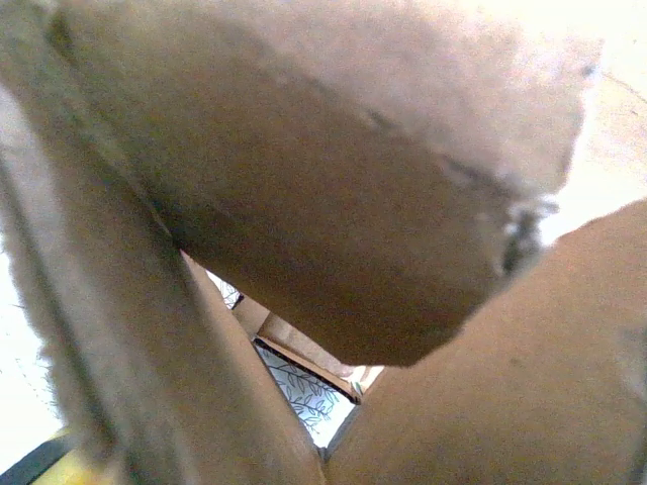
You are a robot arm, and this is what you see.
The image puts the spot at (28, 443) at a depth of 14.5 centimetres.
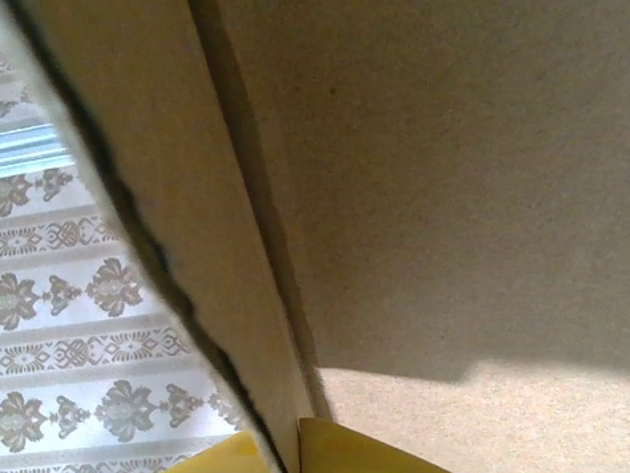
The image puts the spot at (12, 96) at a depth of 52.2 centimetres.
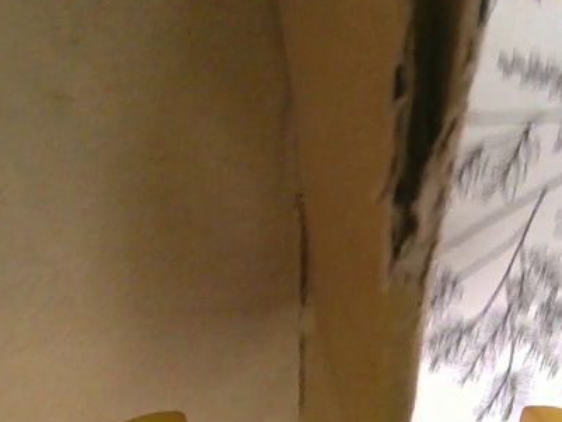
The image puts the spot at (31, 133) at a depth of 10.3 centimetres.
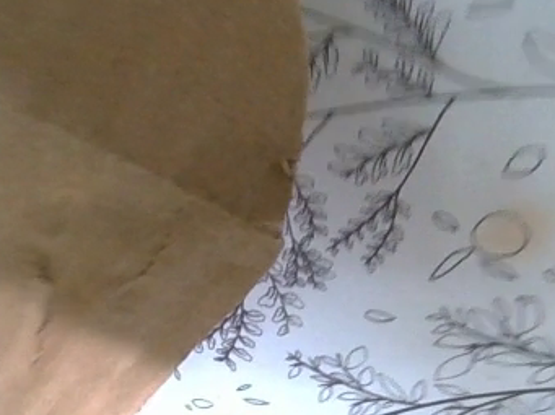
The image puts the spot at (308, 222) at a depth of 12.7 centimetres.
